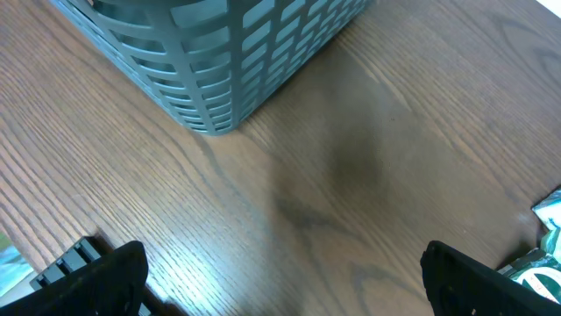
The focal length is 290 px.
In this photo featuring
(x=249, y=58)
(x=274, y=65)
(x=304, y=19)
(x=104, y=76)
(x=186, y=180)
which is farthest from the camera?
(x=104, y=76)

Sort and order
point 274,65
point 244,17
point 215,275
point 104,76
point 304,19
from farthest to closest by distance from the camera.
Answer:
point 104,76, point 215,275, point 274,65, point 304,19, point 244,17

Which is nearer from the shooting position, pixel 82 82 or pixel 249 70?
pixel 249 70

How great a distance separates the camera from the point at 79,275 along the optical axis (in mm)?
71

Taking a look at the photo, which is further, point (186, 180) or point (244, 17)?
point (186, 180)

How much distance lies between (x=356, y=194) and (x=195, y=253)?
0.658 ft

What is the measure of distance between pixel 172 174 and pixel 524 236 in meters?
0.45

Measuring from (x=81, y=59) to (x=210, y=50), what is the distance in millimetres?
293

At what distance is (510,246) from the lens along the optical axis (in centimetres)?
35.4

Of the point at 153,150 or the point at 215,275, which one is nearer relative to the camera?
the point at 215,275

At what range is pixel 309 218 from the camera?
0.34m

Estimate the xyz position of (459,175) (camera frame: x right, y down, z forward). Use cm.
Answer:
(23.4, 2.1, 37.3)

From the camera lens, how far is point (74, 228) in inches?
12.06

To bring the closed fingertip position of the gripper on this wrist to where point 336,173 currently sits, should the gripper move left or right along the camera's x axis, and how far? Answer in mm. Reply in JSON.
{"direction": "right", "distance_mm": 68}

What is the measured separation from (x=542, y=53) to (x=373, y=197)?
0.38 metres

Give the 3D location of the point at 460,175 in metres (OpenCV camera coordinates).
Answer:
(0.235, 0.023, 0.373)

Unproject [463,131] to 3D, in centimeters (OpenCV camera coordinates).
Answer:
(25.0, -3.8, 39.2)

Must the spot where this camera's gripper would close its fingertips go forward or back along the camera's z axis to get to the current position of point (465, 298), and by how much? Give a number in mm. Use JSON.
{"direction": "back", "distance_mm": 23}

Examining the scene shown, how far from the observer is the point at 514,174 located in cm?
38.2

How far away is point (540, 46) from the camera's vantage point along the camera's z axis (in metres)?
0.45

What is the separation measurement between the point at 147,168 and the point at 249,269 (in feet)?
0.54

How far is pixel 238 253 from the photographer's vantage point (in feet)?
1.04

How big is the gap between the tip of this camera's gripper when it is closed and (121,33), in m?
0.15

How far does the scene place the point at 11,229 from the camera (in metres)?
0.30

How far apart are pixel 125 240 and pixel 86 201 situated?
6.4 centimetres

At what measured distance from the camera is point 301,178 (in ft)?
1.15

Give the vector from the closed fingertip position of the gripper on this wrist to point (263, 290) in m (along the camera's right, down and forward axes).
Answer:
(-0.020, 0.110, 0.216)
